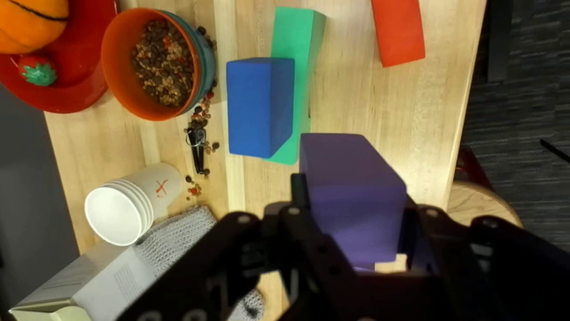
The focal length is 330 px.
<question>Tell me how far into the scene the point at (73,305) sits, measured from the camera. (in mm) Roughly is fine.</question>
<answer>around 400 mm</answer>
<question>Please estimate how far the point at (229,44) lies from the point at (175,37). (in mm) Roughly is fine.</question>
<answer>around 62 mm</answer>
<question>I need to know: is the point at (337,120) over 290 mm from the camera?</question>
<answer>yes</answer>
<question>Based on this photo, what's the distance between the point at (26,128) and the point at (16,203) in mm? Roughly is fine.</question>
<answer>around 508 mm</answer>
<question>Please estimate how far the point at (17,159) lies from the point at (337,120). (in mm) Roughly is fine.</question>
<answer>around 2017 mm</answer>
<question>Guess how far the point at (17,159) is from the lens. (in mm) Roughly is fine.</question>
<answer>around 1746 mm</answer>
